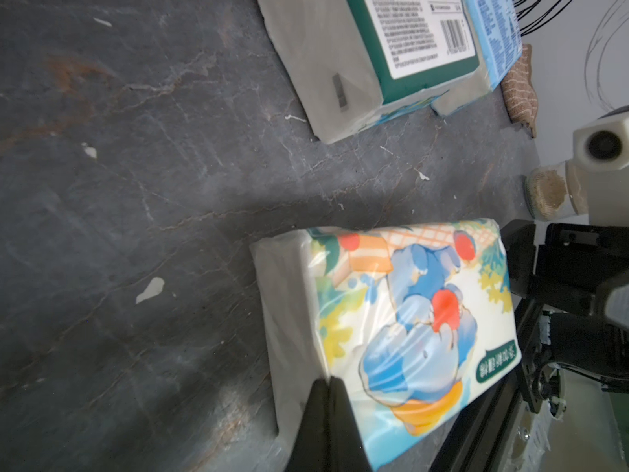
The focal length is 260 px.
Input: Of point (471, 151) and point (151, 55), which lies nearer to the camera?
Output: Point (151, 55).
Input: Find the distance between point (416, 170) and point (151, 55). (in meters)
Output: Approx. 0.199 m.
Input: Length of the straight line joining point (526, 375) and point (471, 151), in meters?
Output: Approx. 0.246 m.
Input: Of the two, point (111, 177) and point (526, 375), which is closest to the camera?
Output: Point (111, 177).
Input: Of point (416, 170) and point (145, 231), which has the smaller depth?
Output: Point (145, 231).
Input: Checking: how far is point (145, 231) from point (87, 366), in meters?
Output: Approx. 0.049 m.
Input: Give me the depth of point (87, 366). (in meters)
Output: Approx. 0.096 m.
